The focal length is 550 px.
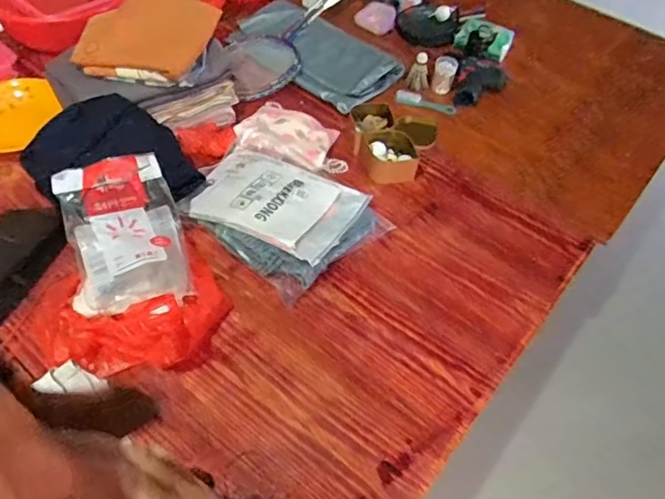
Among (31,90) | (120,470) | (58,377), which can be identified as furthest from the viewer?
(31,90)

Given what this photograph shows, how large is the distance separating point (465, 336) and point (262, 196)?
443mm

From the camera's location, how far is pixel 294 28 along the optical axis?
1425mm

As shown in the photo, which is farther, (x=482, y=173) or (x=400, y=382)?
(x=482, y=173)

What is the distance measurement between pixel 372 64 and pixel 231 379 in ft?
2.88

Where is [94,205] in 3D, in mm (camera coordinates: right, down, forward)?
(-392, -72, 892)

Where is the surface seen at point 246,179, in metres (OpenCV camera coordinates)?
(-0.168, -0.135, 1.058)

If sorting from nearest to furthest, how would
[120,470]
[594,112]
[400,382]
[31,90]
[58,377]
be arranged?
[120,470], [58,377], [400,382], [31,90], [594,112]

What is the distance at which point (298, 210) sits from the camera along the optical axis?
3.315 feet

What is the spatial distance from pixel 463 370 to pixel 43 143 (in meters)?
0.82

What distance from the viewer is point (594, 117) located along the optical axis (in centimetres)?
157.7

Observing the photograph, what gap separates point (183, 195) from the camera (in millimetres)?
1032

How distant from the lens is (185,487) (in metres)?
0.25

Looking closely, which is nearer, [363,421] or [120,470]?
[120,470]

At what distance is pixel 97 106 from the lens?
990 millimetres

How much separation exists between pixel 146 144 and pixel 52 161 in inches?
6.43

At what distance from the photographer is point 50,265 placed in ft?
3.06

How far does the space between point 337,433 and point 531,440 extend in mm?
840

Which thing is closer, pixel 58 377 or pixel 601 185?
pixel 58 377

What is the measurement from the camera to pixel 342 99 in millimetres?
1315

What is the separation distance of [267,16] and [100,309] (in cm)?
95.7

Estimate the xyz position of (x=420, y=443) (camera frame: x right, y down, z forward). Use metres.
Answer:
(0.131, 0.288, 0.815)

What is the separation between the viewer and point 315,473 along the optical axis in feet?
2.51
